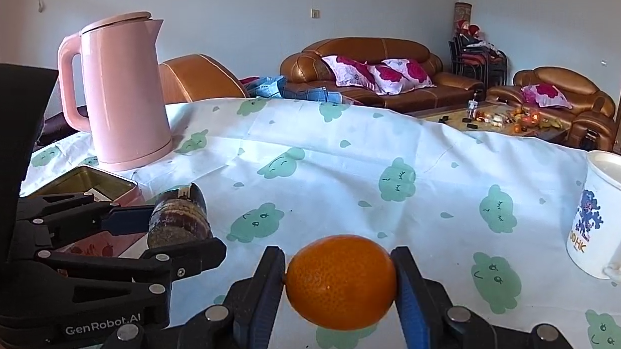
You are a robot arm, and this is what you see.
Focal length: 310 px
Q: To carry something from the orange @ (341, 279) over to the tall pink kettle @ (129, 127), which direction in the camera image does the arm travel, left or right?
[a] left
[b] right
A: a
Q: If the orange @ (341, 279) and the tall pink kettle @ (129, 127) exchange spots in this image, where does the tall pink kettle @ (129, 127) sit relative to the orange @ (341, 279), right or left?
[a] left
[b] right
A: b
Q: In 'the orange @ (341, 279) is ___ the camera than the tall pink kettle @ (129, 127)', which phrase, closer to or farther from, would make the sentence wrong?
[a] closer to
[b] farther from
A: b
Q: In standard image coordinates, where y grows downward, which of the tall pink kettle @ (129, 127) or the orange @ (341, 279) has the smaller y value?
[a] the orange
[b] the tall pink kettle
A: b
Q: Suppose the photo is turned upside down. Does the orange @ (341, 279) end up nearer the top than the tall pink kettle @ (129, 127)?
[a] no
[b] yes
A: b
